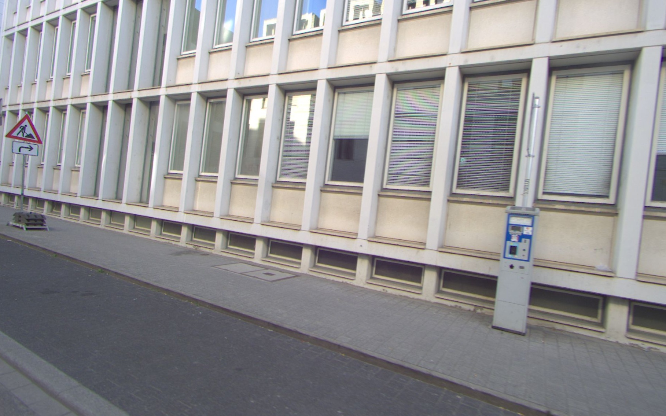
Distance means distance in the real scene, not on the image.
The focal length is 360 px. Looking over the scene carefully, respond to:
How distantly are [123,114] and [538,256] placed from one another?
1210 centimetres

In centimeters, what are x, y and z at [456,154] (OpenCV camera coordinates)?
(214, -88, 627)

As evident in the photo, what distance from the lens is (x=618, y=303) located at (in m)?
4.94

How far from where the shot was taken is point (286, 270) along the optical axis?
7643 mm

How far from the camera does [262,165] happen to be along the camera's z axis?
809 cm

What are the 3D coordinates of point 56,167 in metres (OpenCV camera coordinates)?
(-10.23, -1.43, 13.47)

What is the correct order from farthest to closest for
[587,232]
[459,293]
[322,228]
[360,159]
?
1. [360,159]
2. [322,228]
3. [459,293]
4. [587,232]

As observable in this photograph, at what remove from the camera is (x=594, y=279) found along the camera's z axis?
4.96 m

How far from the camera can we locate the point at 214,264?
762cm

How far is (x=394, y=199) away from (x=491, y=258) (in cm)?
197

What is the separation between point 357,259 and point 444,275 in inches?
65.4

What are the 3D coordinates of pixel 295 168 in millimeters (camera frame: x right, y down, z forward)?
(-869, -877, 8427)

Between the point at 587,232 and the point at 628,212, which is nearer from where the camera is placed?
the point at 628,212

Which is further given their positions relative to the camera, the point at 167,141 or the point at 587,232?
the point at 167,141

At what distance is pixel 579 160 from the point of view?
17.9ft

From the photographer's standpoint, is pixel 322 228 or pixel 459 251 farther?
pixel 322 228

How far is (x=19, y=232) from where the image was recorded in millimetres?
9070

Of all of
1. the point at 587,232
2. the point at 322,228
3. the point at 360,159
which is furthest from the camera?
the point at 360,159

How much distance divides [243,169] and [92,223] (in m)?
6.37

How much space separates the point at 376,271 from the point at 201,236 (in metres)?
4.91

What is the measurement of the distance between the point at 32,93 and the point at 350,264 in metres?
15.5

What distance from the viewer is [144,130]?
10.9 metres

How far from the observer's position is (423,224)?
6417 millimetres
